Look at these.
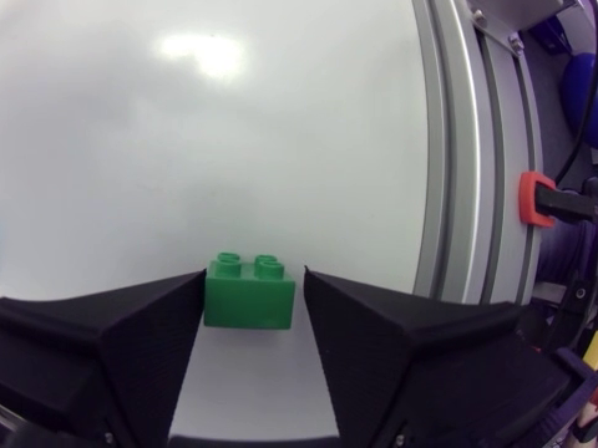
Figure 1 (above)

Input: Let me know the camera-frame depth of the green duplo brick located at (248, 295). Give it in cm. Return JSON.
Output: {"value_cm": 9.3}
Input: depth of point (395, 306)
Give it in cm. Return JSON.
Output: {"value_cm": 6.2}
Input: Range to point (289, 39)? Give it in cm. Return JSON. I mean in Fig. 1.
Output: {"value_cm": 12.4}
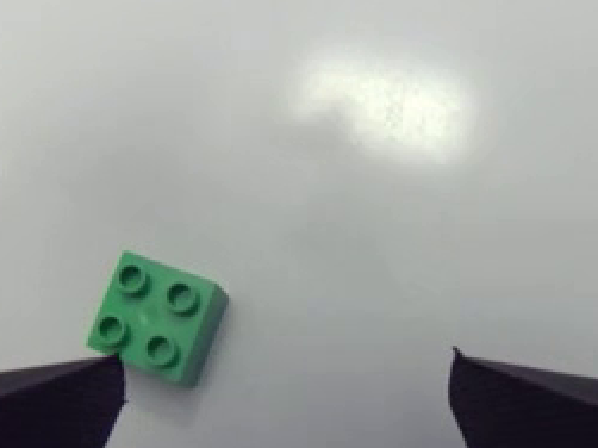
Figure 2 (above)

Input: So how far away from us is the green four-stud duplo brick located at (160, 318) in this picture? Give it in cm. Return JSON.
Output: {"value_cm": 15.0}
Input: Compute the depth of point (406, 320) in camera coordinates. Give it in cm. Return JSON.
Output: {"value_cm": 16.4}
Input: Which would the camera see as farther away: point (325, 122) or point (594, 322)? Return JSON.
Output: {"value": "point (325, 122)"}
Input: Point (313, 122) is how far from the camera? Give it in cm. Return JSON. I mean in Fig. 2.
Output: {"value_cm": 18.8}
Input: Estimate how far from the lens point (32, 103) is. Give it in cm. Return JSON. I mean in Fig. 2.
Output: {"value_cm": 19.9}
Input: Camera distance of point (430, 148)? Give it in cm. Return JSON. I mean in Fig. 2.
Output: {"value_cm": 18.2}
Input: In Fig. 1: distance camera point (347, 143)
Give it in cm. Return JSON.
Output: {"value_cm": 13.4}
